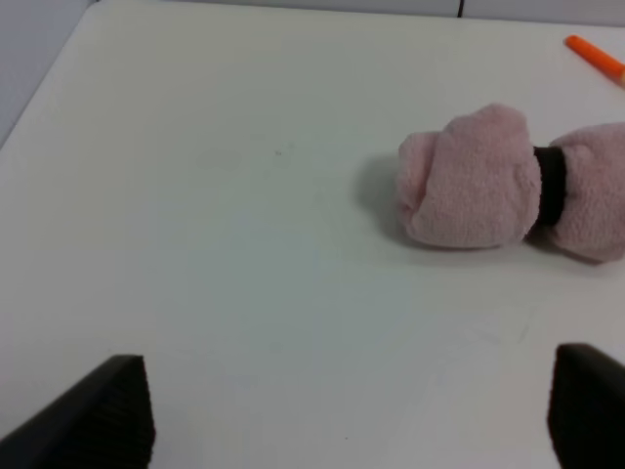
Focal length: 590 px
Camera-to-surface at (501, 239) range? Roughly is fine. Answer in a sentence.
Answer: The range from the camera to the surface at (501, 239) is 0.44 m.
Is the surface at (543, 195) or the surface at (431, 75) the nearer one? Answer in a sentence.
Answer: Of the surface at (543, 195) and the surface at (431, 75), the one in front from the camera's view is the surface at (543, 195).
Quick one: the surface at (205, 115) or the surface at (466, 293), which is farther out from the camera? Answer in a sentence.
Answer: Between the surface at (466, 293) and the surface at (205, 115), the more distant from the lens is the surface at (205, 115).
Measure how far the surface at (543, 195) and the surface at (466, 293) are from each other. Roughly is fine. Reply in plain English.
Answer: Straight-line distance, the surface at (543, 195) to the surface at (466, 293): 0.09 m.
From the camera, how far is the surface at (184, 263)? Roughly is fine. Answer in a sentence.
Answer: The estimated depth of the surface at (184, 263) from the camera is 0.45 m.
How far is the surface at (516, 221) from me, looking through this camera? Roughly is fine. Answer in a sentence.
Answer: The image puts the surface at (516, 221) at a depth of 0.43 m.
